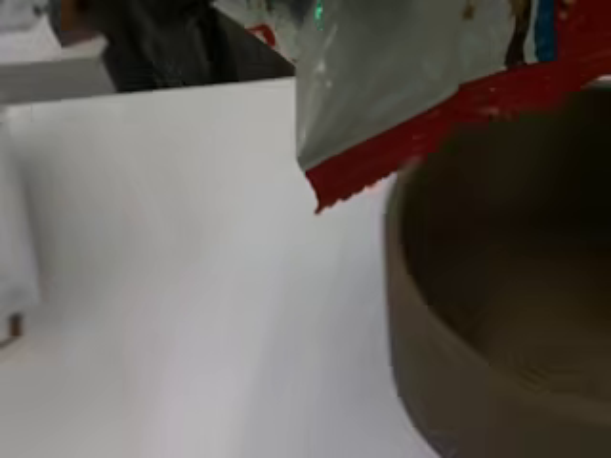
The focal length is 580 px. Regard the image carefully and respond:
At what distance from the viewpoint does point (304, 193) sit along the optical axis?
0.50 meters

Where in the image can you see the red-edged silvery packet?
[411, 86]
